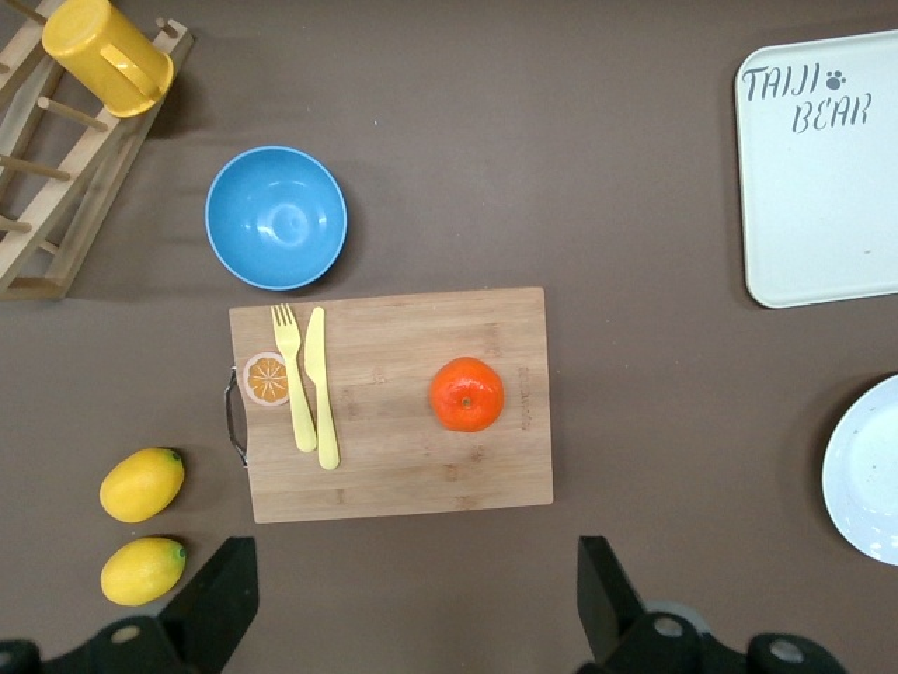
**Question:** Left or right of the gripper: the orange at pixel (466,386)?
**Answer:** right

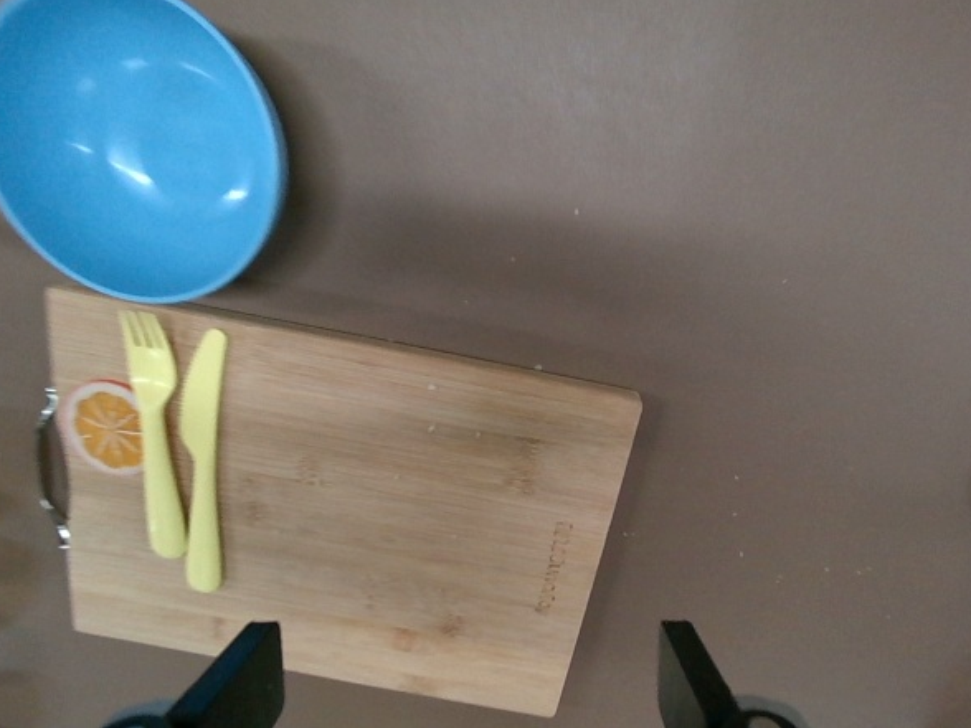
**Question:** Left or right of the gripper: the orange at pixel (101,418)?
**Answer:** left

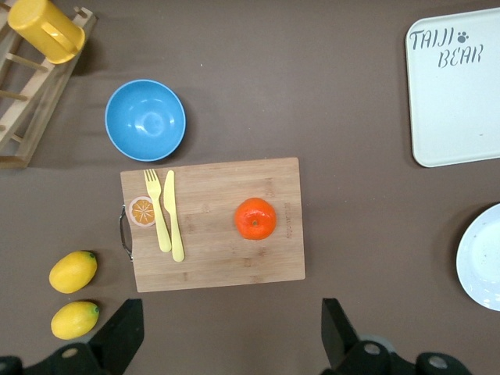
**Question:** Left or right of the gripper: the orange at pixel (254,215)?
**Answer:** right

